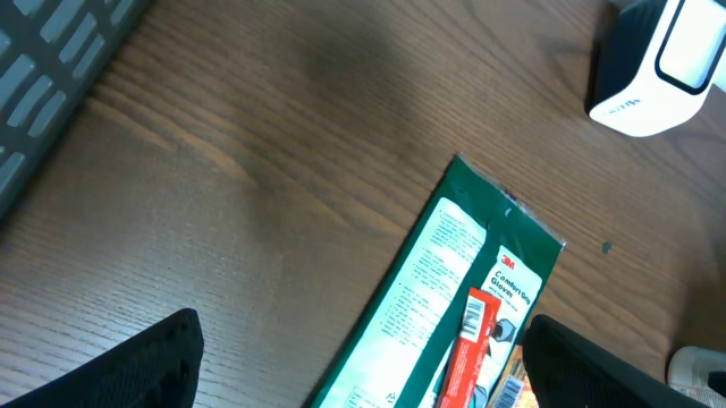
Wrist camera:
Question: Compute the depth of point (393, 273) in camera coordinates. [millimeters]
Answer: Estimated at 286 millimeters.

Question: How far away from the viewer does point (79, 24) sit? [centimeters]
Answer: I'd say 16.8 centimeters.

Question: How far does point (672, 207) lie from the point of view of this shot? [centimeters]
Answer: 42.4 centimeters from the camera.

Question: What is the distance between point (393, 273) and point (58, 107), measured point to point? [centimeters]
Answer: Best guess: 23.1 centimeters.

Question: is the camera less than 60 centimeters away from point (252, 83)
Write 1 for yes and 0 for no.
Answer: 1

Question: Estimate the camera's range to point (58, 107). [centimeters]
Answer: About 19.0 centimeters.

